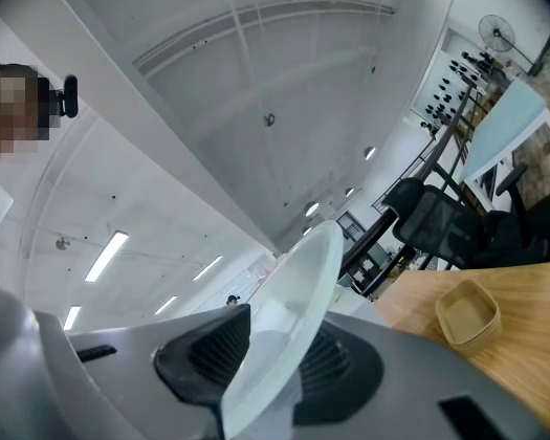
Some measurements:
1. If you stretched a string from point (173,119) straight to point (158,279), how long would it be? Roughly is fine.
13ft.
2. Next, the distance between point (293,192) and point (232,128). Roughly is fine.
8ft.
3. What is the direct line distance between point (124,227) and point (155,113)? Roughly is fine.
8ft.
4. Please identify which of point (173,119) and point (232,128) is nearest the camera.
Point (173,119).
